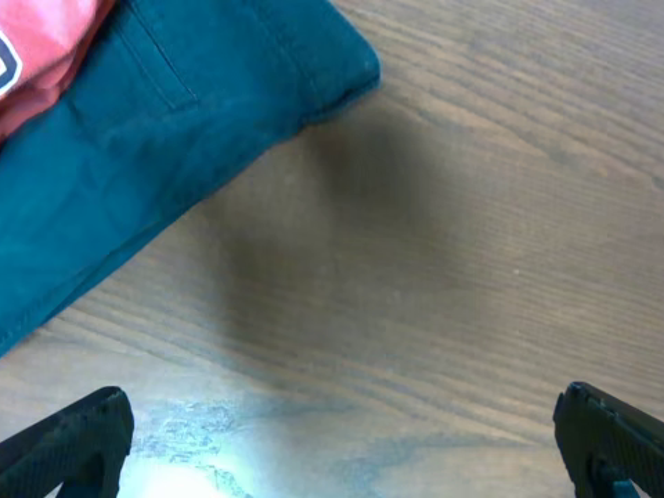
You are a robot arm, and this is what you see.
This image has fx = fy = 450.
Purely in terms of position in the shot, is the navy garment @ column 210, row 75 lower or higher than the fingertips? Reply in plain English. In the shot, the navy garment @ column 210, row 75 appears higher than the fingertips.
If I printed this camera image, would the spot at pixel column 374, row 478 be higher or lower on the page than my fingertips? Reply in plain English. The spot at pixel column 374, row 478 is lower in the camera image.
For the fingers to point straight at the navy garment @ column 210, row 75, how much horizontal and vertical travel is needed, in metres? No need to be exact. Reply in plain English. 0.07 meters to the left and 0.05 meters up, then it's aligned.
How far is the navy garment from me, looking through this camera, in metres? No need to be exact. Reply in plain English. About 0.22 meters.
